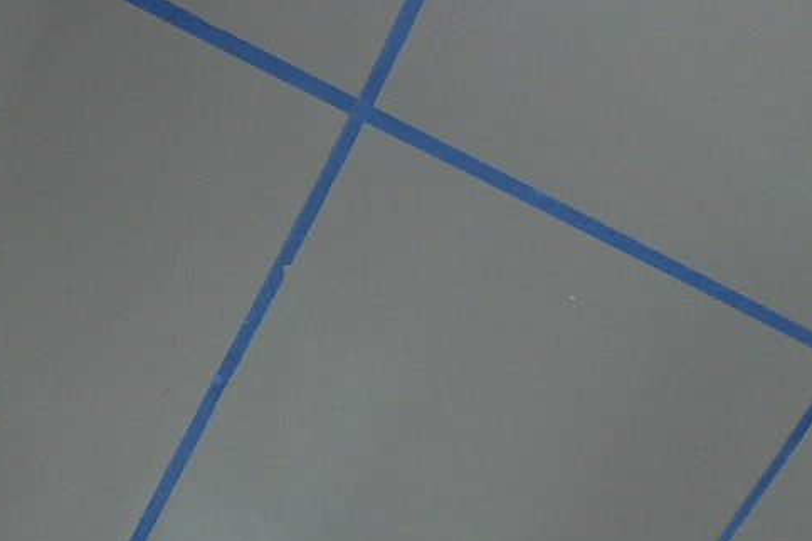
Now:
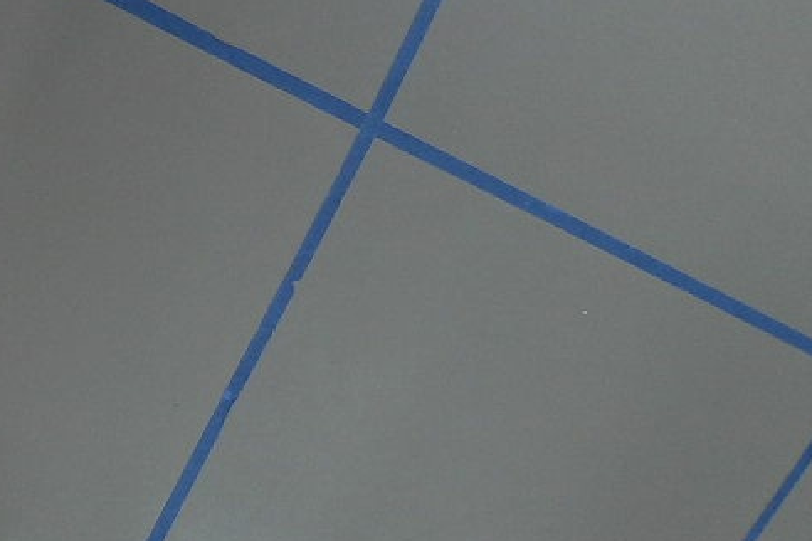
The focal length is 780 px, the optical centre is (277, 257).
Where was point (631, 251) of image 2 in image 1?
[619, 236]
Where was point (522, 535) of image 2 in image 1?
[510, 518]
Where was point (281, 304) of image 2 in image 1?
[271, 290]
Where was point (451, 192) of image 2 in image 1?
[440, 178]
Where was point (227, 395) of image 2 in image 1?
[218, 380]
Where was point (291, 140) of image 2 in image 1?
[281, 125]
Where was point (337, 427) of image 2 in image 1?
[327, 412]
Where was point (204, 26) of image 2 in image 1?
[193, 10]
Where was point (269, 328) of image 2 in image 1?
[260, 313]
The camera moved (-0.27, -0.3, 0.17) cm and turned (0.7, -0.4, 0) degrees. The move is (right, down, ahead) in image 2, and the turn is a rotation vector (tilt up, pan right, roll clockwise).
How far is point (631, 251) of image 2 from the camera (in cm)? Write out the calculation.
Same point in image 1: (619, 236)
Lens distortion: small
Corrected for the turn = (619, 236) rotated by (-0.7, 0.4, 0) degrees = (625, 245)
Disparity in x = 625 − 631 = -6 px, too small to triangulate
Depth ≈ 48.6 cm
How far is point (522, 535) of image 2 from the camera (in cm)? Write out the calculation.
Same point in image 1: (510, 518)
Lens distortion: small
Corrected for the turn = (510, 518) rotated by (-0.7, 0.4, 0) degrees = (517, 529)
Disparity in y = 529 − 535 = -6 px, too small to triangulate
Depth ≈ 53.4 cm
